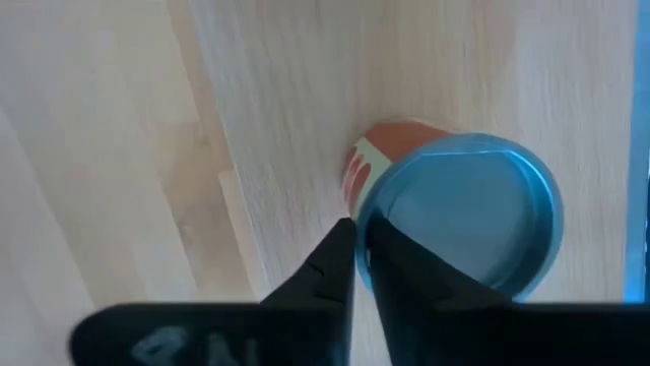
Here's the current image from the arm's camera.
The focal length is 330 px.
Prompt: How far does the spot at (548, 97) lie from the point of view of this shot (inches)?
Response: 6.0

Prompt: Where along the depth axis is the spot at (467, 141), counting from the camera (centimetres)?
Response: 10.6

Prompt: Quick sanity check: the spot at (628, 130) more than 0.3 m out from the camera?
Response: nope

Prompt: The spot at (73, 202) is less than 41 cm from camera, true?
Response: yep

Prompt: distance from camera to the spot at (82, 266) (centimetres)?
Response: 28.8

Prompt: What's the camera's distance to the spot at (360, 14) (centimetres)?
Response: 13.3

